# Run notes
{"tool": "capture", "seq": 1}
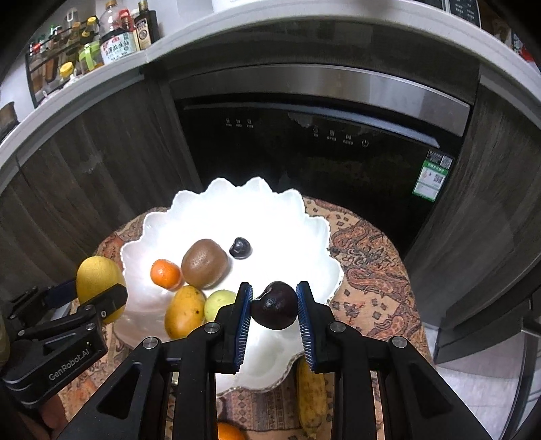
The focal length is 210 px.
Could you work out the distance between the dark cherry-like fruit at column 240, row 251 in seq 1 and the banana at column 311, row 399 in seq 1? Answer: The direct distance between the dark cherry-like fruit at column 240, row 251 in seq 1 and the banana at column 311, row 399 in seq 1 works out to 20.3cm.
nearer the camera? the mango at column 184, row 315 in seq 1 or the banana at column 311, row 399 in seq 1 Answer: Comparing how far the mango at column 184, row 315 in seq 1 and the banana at column 311, row 399 in seq 1 are from the camera, the nearer is the banana.
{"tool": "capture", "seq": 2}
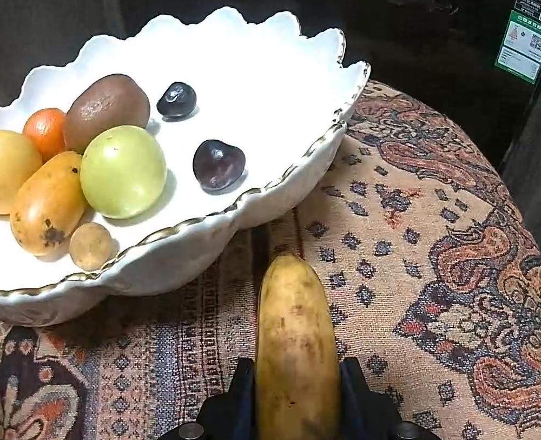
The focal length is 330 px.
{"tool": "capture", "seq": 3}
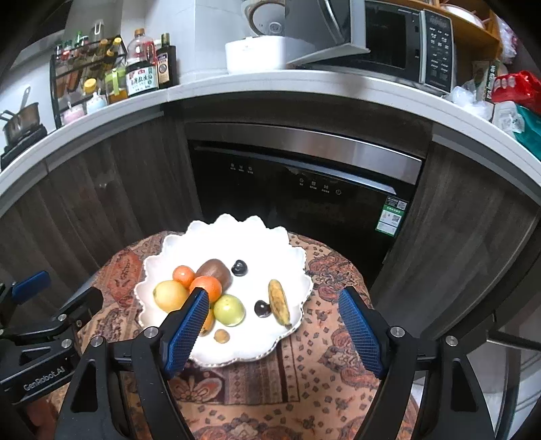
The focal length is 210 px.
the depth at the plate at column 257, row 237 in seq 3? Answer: Looking through the camera, the plate at column 257, row 237 in seq 3 is about 40.1cm away.
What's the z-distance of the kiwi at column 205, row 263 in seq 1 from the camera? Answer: Looking through the camera, the kiwi at column 205, row 263 in seq 1 is about 23.9cm away.
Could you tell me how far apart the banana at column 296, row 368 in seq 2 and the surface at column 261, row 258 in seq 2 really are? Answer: distance from the banana at column 296, row 368 in seq 2 to the surface at column 261, row 258 in seq 2 is roughly 6.9cm
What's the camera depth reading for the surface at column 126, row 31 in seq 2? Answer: The camera sees the surface at column 126, row 31 in seq 2 at a depth of 47.8cm.
